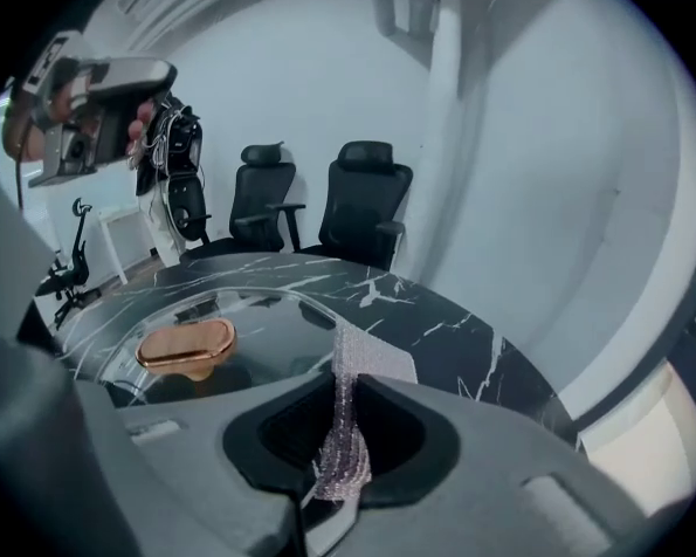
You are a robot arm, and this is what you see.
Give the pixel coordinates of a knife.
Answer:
Knife not visible
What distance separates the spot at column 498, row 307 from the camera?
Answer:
69 cm
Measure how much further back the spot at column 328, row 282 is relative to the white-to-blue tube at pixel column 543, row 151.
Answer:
White-to-blue tube not found
